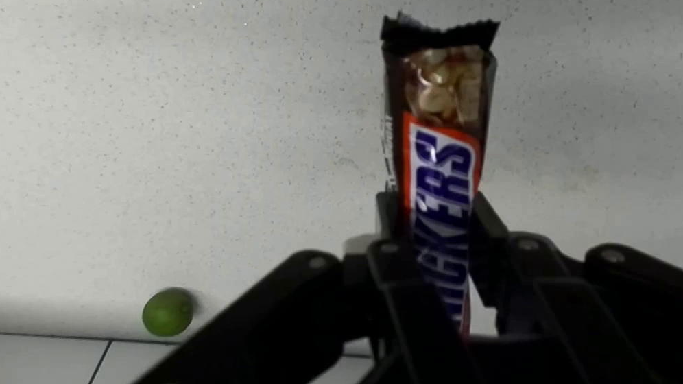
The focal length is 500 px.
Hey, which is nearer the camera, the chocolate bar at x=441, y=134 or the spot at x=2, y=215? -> the chocolate bar at x=441, y=134
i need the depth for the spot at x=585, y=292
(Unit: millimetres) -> 101 mm
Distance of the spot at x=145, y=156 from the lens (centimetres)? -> 54.1 cm
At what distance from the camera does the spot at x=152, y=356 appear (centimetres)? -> 71.0 cm
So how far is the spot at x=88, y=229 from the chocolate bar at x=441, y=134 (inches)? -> 22.8 in
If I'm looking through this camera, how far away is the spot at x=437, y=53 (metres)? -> 0.144 m
